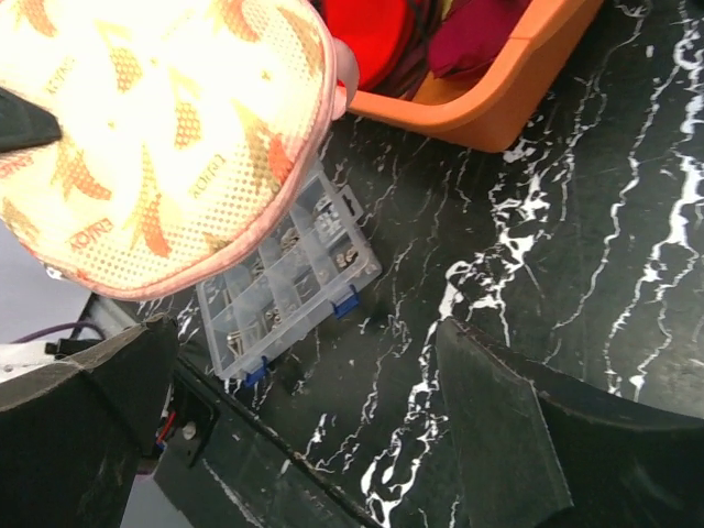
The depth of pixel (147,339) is twelve centimetres.
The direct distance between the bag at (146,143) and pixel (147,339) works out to thirteen centimetres.
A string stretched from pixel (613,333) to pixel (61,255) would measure thirty-two centimetres.
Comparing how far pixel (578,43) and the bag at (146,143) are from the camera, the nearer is the bag at (146,143).
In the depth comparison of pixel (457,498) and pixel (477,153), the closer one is pixel (457,498).
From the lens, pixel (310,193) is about fifty-one centimetres away.
